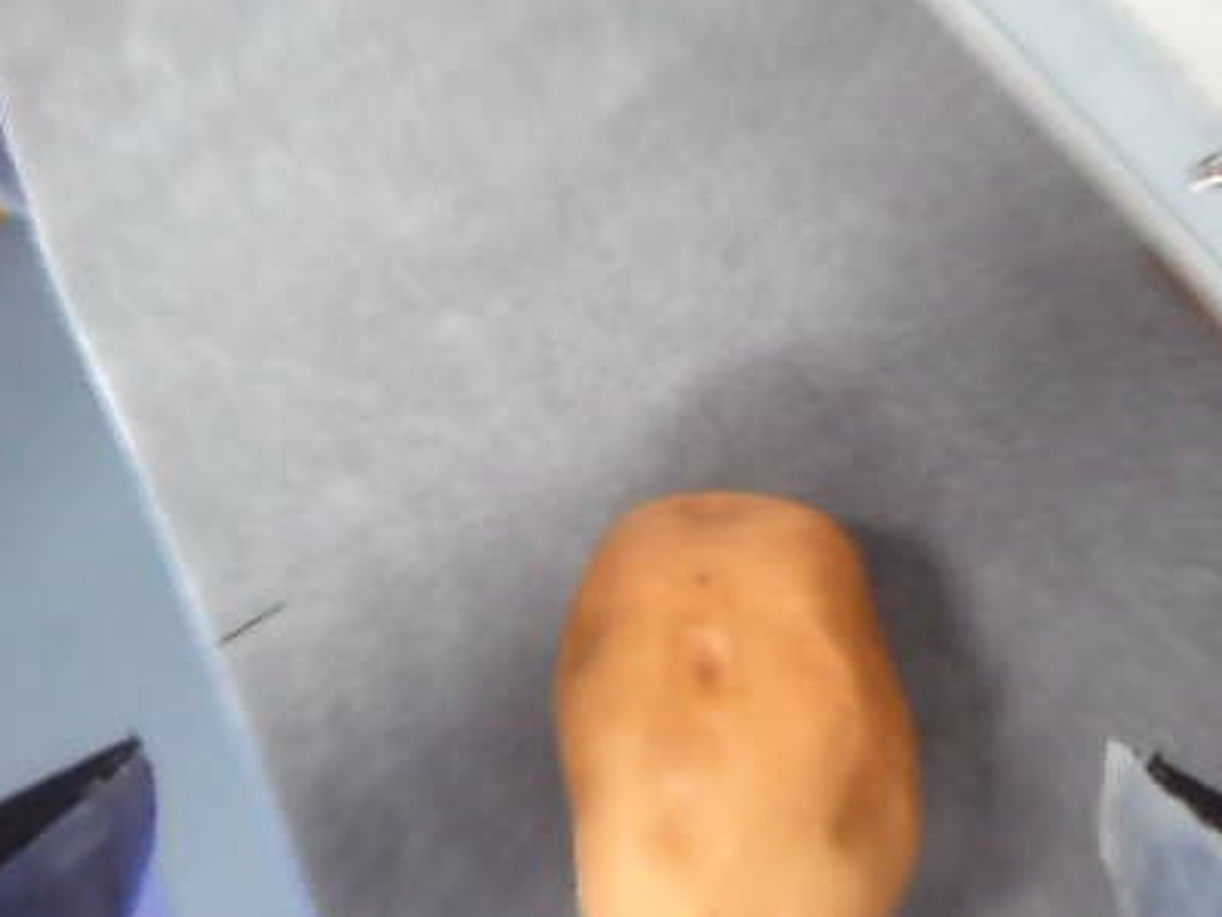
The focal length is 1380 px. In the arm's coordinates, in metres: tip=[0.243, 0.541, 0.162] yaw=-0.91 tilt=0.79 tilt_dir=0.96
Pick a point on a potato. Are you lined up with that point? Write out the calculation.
Potato: at (731, 700)
Where the gripper would land if it went straight down: (820, 883)
Offset right in the image ≈ -0.011 m
Offset up in the image ≈ 0.028 m
Image right, in the arm's axes = (cos(yaw), sin(yaw)) = (cos(-0.91), sin(-0.91)) = (0.614, -0.790)
Image up, in the arm's axes = (-sin(yaw), cos(yaw)) = (0.790, 0.614)
Move = offset right · image right + offset up · image up = -0.011 · (0.614, -0.790) + 0.028 · (0.790, 0.614) = (0.015, 0.026) m
New position = tip + move = (0.243, 0.541) + (0.015, 0.026) = (0.258, 0.567) m
Length of the move = √(0.015² + 0.026²) = 0.030 m
Lined up (within 0.02 m)? 0.030 ≥ 0.02, so no
